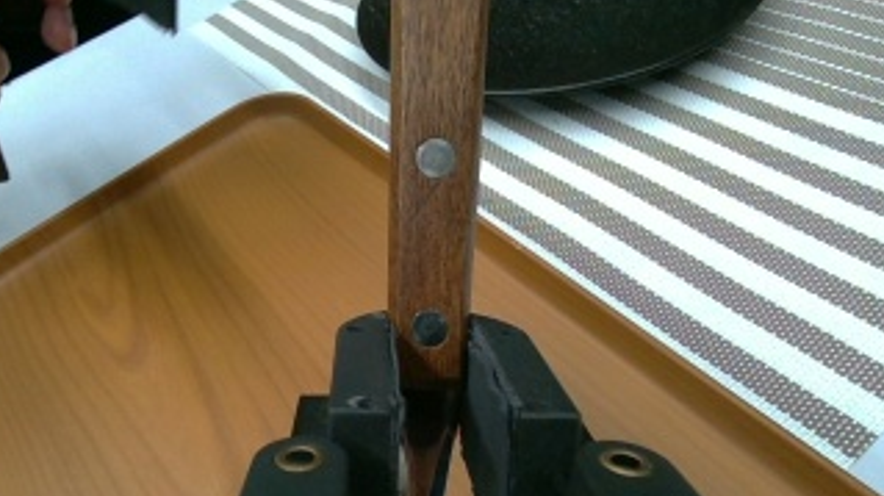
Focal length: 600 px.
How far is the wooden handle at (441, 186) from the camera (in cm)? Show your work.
Actual size ~ 1.2 cm
Endpoints: (392, 186), (475, 187)
Size in the image = sqrt((475 - 392)**2 + (187 - 186)**2) = 83 px
Depth = focal length * actual size / size in the image = 600 * 1.2 / 83 = 8.7 cm
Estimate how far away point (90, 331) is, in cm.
27.0
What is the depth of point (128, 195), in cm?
32.3
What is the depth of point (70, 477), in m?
0.226
